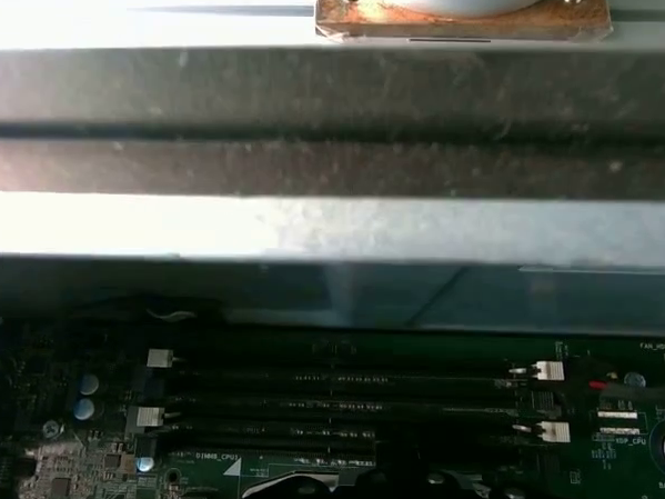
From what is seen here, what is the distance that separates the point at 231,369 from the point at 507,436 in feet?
0.356

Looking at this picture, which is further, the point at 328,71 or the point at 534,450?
the point at 534,450

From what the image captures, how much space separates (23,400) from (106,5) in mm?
217

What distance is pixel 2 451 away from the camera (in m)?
0.171

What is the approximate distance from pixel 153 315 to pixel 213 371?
32 millimetres

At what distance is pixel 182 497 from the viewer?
16.2 cm

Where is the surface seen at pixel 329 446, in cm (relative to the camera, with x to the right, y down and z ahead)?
(-0.1, 7.4, 16.6)

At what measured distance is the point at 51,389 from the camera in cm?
17.7

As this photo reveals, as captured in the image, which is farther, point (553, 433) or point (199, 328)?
point (199, 328)

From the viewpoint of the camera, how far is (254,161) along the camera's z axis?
0.036 m

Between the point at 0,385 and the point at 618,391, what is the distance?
0.244 meters

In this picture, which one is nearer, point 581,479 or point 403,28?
point 581,479

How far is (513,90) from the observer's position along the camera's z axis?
3.5 cm

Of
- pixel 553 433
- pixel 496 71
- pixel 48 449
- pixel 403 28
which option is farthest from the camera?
pixel 403 28

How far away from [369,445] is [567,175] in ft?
0.498

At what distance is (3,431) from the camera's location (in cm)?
17.3

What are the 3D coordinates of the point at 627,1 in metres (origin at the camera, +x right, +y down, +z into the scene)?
(0.165, -0.139, 0.243)

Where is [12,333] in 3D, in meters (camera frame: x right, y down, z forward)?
(-0.132, 0.035, 0.183)

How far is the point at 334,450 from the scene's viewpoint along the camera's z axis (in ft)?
0.542

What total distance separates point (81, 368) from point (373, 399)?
0.118m

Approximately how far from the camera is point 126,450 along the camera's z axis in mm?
169

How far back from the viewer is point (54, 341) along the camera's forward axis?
182mm

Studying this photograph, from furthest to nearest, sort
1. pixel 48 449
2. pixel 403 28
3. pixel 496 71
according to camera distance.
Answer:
pixel 403 28, pixel 48 449, pixel 496 71
